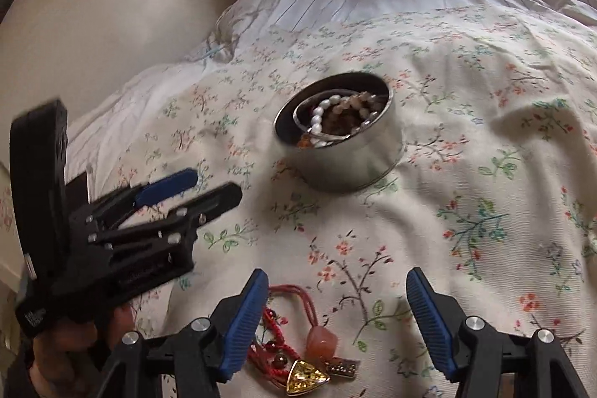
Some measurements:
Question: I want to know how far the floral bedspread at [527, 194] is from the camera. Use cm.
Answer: roughly 12.6cm

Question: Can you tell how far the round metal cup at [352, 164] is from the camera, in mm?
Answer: roughly 174mm

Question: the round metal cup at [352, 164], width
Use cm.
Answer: roughly 8.5cm

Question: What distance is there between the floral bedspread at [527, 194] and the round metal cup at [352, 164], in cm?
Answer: roughly 11.8cm

